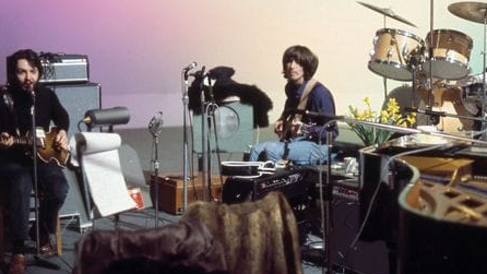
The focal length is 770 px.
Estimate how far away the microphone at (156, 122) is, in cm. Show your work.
Edges: (160, 111), (152, 135)
Physical span across the view ≈ 17.1 cm
Span in the image = √((160 − 152)² + (135 − 111)²) = 25 px
Depth = focal length × physical span / span in the image = 770 × 17.1 / 25 = 526.7 cm
